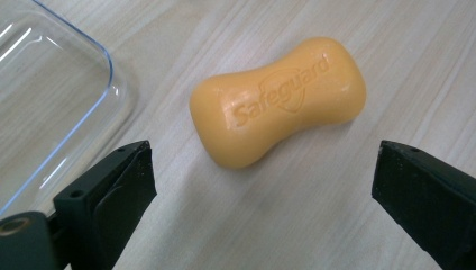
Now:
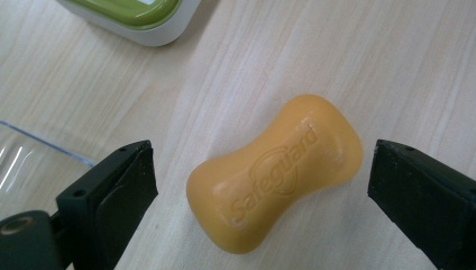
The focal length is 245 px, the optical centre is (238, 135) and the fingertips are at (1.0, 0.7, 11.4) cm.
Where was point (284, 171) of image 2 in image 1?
[292, 89]
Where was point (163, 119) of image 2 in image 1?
[179, 40]
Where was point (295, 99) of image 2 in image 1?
[313, 39]
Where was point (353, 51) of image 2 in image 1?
[369, 20]
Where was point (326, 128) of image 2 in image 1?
[338, 61]
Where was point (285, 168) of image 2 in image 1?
[294, 87]
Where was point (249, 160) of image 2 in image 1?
[260, 75]
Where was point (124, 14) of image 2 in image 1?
out of view
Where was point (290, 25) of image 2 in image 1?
out of view
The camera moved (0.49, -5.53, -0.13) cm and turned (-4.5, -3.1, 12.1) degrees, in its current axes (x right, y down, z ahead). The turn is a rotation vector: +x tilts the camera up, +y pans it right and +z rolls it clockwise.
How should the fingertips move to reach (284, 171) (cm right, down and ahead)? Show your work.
Same point in image 1: (292, 89)
Lens distortion: small
With the camera's turn undone = (292, 89) rotated by (4.5, 3.1, -12.1) degrees = (294, 56)
Parallax in y = 56 − 171 = -115 px
Pixels from centre = 56 − 135 = -79 px
Depth = (focal length × move down − pixels from centre × move ahead) / parallax = (245 × (-5.53) − (-79) × (-0.13)) / (-115) = (-1354.85 − 10.27) / (-115) = -1365.12 / (-115) = 11.9 cm
Right of the camera = (x − centre x) × depth / focal length = (284 − 238) × 11.9 / 245 = 2.2 cm
Down from the camera = (y − centre y) × depth / focal length = (171 − 135) × 11.9 / 245 = 1.7 cm
From the fingertips = (right, down, depth) − fingertips = (2.2, 1.7, 11.9) − (1.0, 0.7, 11.4) = (1.2, 1.0, 0.5) cm
Between the fingers? maybe
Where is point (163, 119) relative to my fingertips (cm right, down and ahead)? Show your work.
Same point in image 1: (179, 40)
Lens distortion: small
With the camera's turn undone = (179, 40) rotated by (4.5, 3.1, -12.1) degrees = (170, 32)
Parallax in y = 32 − 119 = -87 px
Pixels from centre = 32 − 135 = -103 px
Depth = (focal length × move down − pixels from centre × move ahead) / parallax = (245 × (-5.53) − (-103) × (-0.13)) / (-87) = (-1354.85 − 13.39) / (-87) = -1368.24 / (-87) = 15.7 cm
Right of the camera = (x − centre x) × depth / focal length = (163 − 238) × 15.7 / 245 = -4.8 cm
Down from the camera = (y − centre y) × depth / focal length = (119 − 135) × 15.7 / 245 = -1.0 cm
From the fingertips = (right, down, depth) − fingertips = (-4.8, -1.0, 15.7) − (1.0, 0.7, 11.4) = (-5.8, -1.7, 4.3) cm
Between the fingers? no
